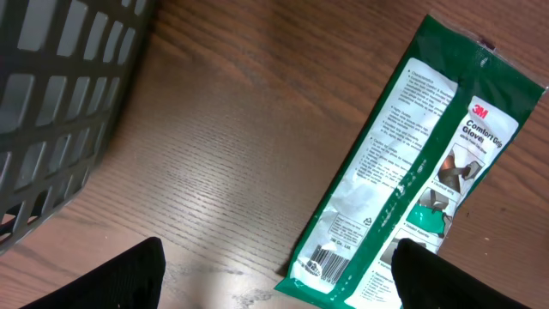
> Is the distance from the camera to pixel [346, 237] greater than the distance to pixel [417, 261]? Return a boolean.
True
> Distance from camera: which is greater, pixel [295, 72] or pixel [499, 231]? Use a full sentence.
Looking at pixel [295, 72] and pixel [499, 231], the one further back is pixel [499, 231].
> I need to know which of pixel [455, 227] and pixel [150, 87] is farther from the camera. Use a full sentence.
Comparing pixel [455, 227] with pixel [150, 87], the object at greater depth is pixel [455, 227].
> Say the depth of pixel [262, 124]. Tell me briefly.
Pixel [262, 124] sits 0.263 m from the camera.
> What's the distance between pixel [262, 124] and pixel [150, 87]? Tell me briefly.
As the crow flies, pixel [262, 124] to pixel [150, 87] is 0.106 m.
